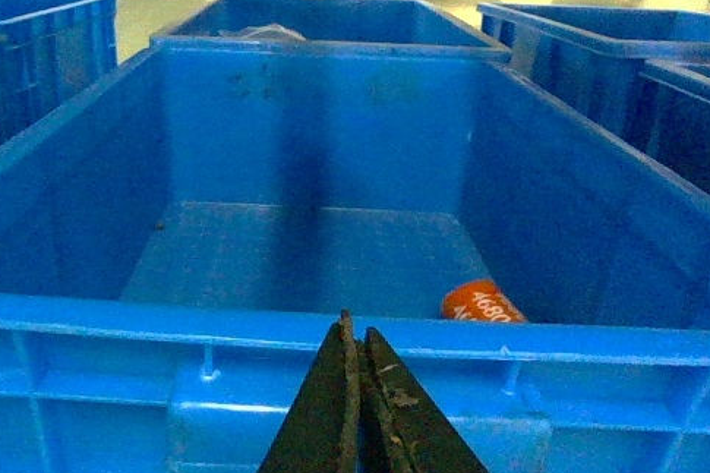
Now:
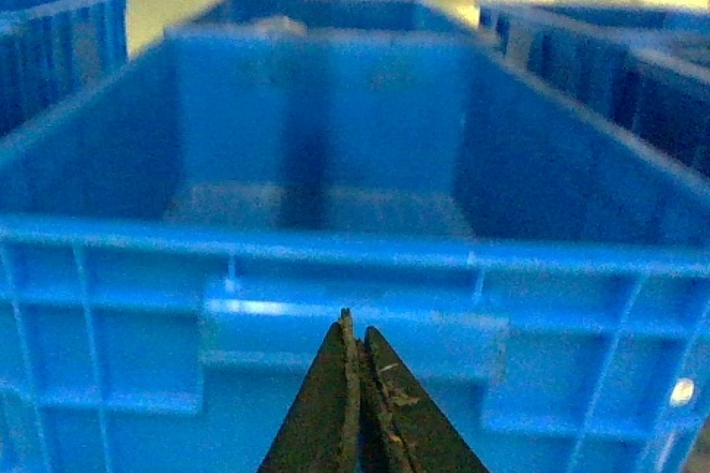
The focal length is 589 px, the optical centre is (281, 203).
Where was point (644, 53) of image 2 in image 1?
[663, 67]
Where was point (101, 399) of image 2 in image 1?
out of view
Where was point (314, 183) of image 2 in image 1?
[310, 202]
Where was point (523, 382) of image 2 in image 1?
out of view
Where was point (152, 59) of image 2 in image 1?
[135, 73]
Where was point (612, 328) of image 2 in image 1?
[674, 428]
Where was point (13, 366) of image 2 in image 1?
out of view
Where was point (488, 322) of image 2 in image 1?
[525, 425]
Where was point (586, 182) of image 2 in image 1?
[614, 218]
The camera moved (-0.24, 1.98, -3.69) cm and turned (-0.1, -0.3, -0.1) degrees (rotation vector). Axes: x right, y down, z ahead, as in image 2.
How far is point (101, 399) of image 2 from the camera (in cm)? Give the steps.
Same point in image 1: out of view, so can't triangulate
Estimated depth ≈ 22.4 cm
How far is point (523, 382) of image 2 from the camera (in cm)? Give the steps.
Same point in image 1: out of view, so can't triangulate
Estimated depth ≈ 22.0 cm
